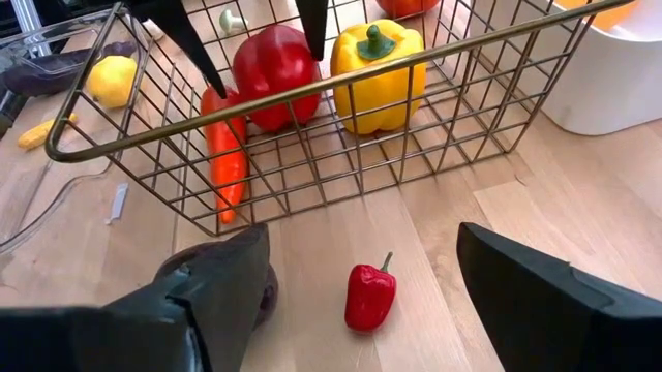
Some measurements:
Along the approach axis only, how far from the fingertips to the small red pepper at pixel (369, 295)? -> 5.5 cm
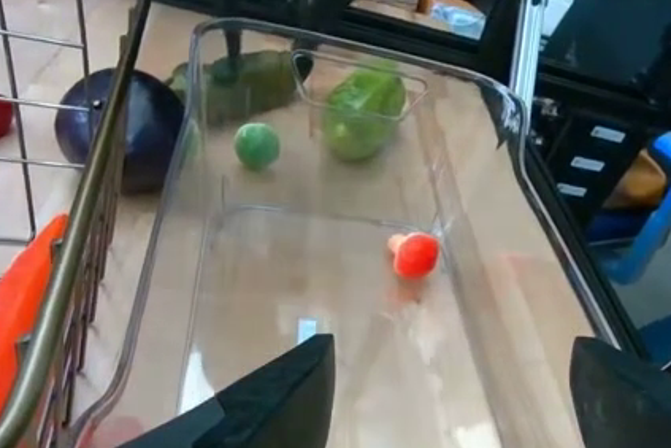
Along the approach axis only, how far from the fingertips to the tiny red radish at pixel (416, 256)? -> 18.9 cm
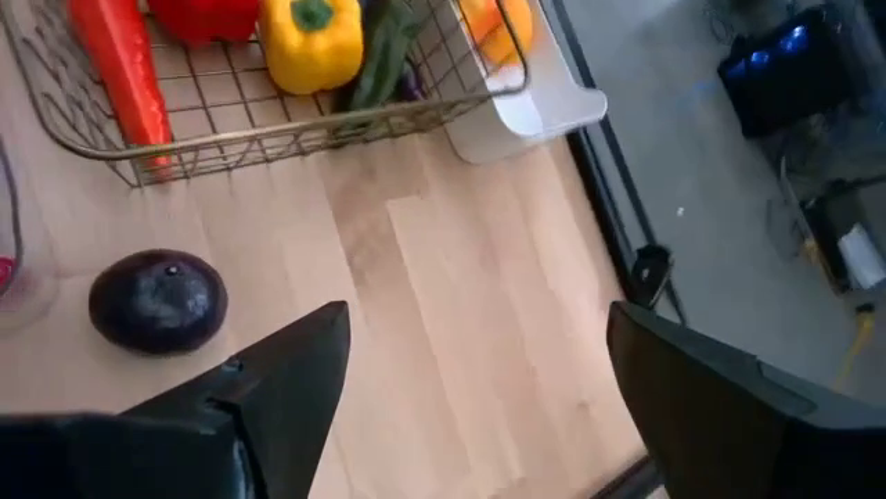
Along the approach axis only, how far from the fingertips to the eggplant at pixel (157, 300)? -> 12.5 cm
